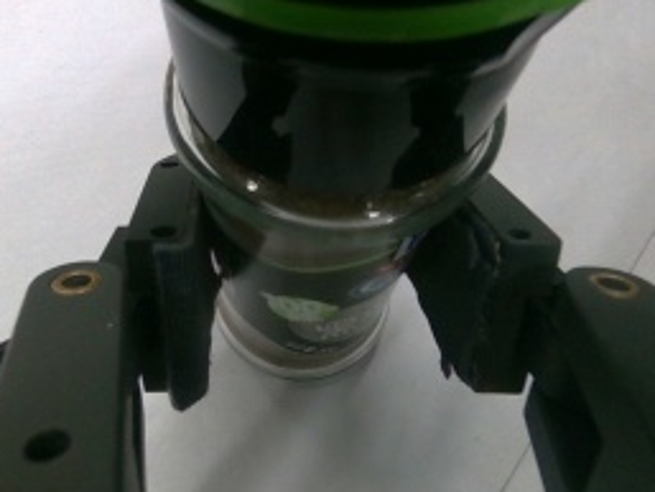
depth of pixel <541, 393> 64 mm
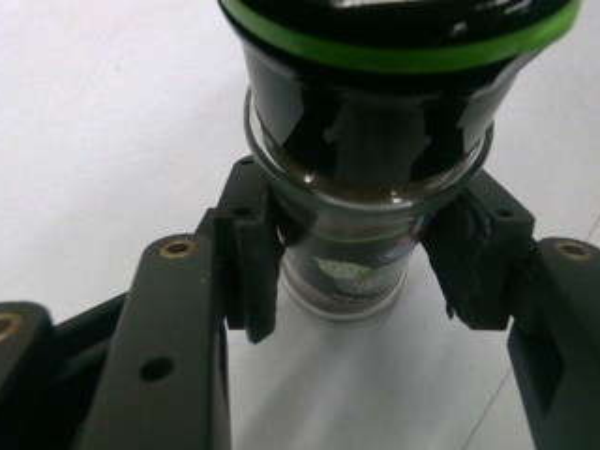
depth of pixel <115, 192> 155 mm
